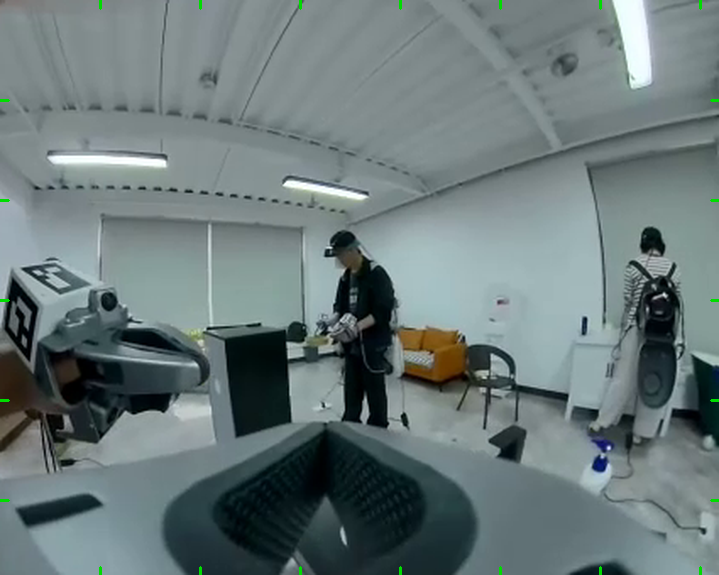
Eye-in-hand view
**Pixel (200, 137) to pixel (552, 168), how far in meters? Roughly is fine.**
About 3.4m

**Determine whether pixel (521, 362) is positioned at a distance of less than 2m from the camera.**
No

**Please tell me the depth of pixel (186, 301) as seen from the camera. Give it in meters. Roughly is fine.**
About 3.4m

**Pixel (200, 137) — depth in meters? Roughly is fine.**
About 1.7m

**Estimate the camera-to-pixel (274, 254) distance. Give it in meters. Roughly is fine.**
About 4.2m

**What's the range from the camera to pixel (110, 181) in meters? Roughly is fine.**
About 2.3m

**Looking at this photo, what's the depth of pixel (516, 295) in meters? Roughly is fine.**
About 2.7m

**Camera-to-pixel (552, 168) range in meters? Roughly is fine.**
About 2.3m

